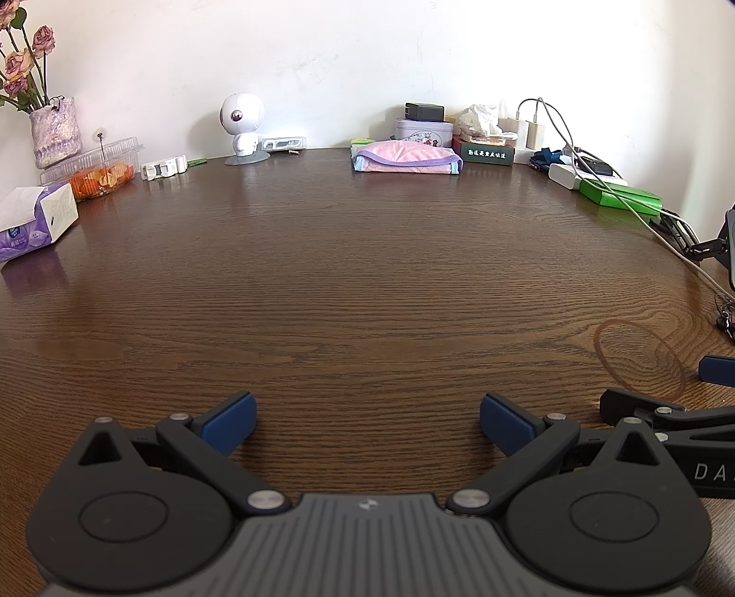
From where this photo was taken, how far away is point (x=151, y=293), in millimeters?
I'd say 232 millimeters.
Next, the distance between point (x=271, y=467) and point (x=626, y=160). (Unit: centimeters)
It's about 90.8 centimeters.
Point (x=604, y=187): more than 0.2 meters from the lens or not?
yes
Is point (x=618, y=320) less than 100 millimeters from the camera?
no
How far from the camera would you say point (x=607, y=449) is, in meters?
Roughly 0.064 meters from the viewpoint.
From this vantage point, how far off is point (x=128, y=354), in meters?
Close to 0.178 meters.
